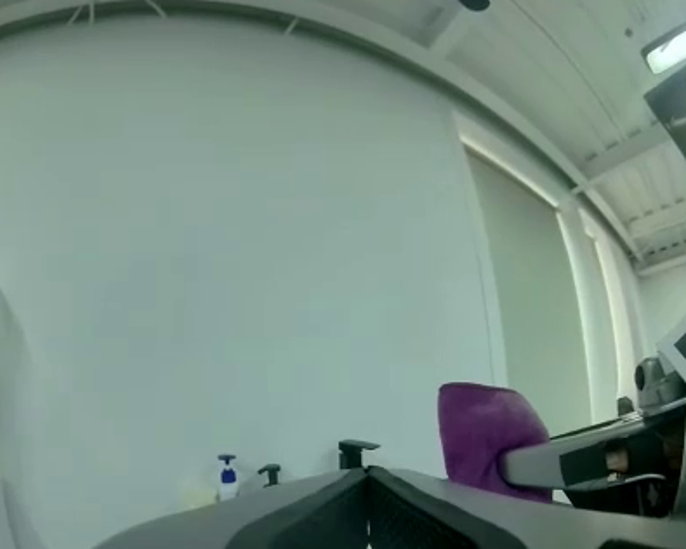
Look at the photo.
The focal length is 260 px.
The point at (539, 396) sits 125 centimeters from the camera.
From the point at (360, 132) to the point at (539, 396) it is 174 centimeters.
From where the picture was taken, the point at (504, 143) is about 174 centimeters away.
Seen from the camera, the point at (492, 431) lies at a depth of 15 centimeters.
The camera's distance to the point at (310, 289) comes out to 71 centimeters.
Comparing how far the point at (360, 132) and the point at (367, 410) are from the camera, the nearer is the point at (367, 410).
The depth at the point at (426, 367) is 76 centimeters.
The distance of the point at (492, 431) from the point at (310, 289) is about 60 centimeters.
